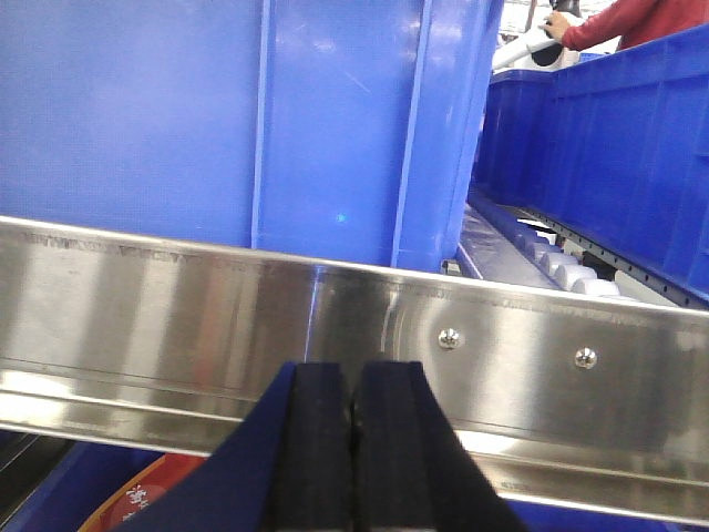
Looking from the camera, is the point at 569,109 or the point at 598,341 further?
the point at 569,109

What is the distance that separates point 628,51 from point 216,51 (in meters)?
0.423

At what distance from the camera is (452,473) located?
3.03 inches

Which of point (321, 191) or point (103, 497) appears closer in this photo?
point (321, 191)

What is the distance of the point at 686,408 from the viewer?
24.5 centimetres

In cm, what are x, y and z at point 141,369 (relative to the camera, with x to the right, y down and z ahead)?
(-9.2, 5.9, 25.2)

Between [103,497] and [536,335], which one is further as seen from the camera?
[103,497]

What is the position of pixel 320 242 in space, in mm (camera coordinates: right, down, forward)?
(-10, 1, 264)

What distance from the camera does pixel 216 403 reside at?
0.247 meters

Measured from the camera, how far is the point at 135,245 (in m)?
0.237

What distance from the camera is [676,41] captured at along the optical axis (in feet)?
1.213

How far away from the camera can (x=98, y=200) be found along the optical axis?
0.856ft

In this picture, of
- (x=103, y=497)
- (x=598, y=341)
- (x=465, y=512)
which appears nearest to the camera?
(x=465, y=512)

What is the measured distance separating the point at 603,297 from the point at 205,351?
0.171 meters

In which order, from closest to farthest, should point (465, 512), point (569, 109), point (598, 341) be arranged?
point (465, 512) → point (598, 341) → point (569, 109)

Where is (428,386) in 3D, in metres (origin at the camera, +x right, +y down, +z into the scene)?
(0.016, 0.027, 0.101)

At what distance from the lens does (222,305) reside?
240 millimetres

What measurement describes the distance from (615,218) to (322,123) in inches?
10.63

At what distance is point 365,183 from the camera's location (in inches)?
10.07

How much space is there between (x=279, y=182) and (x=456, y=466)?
193mm

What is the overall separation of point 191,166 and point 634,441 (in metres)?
0.237

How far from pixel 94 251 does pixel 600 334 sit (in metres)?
0.222

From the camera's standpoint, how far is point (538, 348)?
237 millimetres
